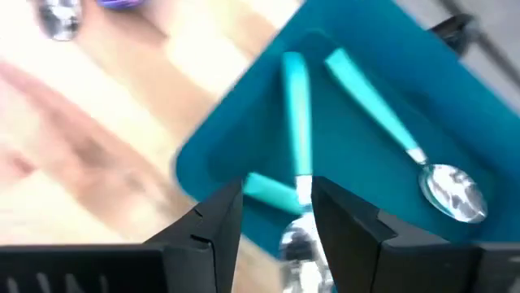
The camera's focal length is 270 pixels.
| the teal bin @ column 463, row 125 horizontal side vs hand | right |
| tool tip to the teal bin along axis (centimeters) | 12.5 |
| the teal handle @ column 295, row 73 lateral side relative to the gripper | right |
| jaw tip to the silver spoon @ column 452, row 192 distance (centimeters) | 21.0 |
| the teal handle @ column 295, row 73 ahead of fingertips along the approach axis (centimeters) | 11.6 |
| Own-frame vertical fingertip shift toward the teal handle @ column 295, row 73 | up |
